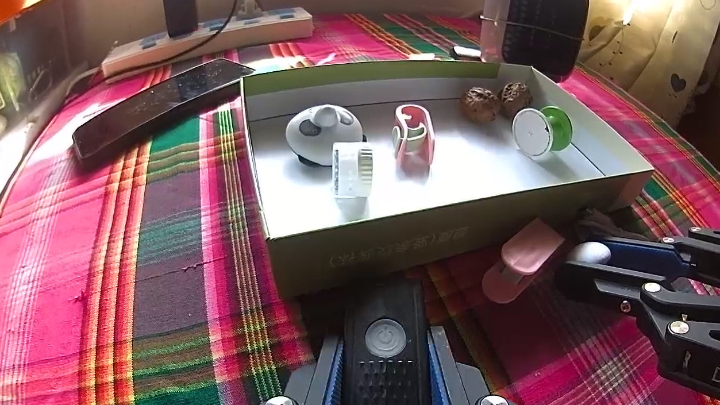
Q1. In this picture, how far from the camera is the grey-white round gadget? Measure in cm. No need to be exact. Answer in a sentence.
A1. The grey-white round gadget sits 19 centimetres from the camera.

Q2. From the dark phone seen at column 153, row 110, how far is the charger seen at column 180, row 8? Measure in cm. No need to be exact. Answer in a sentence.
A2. The vector from the dark phone to the charger has a length of 18 centimetres.

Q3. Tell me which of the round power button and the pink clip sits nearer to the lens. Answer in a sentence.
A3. For the round power button versus the pink clip, closer to the camera is the round power button.

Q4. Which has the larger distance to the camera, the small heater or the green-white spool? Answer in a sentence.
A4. Depth comparison of the small heater and the green-white spool: the farther is the small heater.

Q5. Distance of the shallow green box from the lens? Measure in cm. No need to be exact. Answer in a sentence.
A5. The camera is separated from the shallow green box by 15 centimetres.

